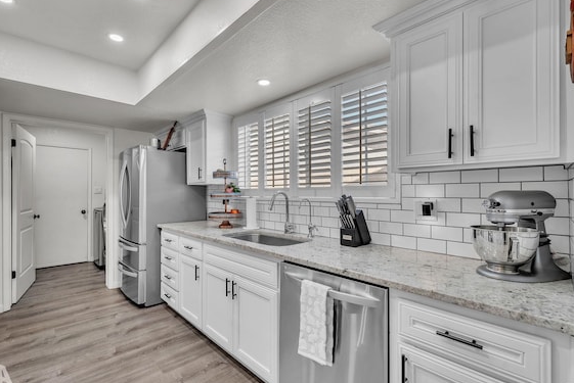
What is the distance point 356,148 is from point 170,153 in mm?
2292

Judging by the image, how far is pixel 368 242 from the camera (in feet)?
6.64

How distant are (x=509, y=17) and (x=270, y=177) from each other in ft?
6.74

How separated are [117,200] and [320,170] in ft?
9.59

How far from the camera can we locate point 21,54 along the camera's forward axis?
2.16m

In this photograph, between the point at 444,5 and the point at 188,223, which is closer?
the point at 444,5

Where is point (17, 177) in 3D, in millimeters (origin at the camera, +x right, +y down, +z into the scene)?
(-3146, -167, 3148)

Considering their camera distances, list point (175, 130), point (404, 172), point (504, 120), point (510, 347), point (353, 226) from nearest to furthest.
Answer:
point (510, 347)
point (504, 120)
point (404, 172)
point (353, 226)
point (175, 130)

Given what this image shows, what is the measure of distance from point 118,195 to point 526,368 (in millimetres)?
4115

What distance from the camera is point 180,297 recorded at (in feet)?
9.08

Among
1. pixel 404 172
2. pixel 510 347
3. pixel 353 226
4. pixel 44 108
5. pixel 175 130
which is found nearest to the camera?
pixel 510 347

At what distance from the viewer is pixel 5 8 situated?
1.79 metres

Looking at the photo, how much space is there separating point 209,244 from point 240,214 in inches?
32.2

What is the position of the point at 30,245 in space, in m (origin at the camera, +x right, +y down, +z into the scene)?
(-3.42, 0.72, 3.61)

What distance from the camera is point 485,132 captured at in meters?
1.29

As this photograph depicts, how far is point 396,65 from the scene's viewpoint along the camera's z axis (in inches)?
61.8

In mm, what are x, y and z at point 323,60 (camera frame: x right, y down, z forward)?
(254, -924, 1988)

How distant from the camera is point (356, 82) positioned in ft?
6.97

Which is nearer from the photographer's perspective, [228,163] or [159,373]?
[159,373]

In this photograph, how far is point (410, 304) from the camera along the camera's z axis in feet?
3.88

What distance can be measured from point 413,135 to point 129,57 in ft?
8.21

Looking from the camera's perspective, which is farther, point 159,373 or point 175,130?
point 175,130

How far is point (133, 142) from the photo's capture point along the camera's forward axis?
3994mm
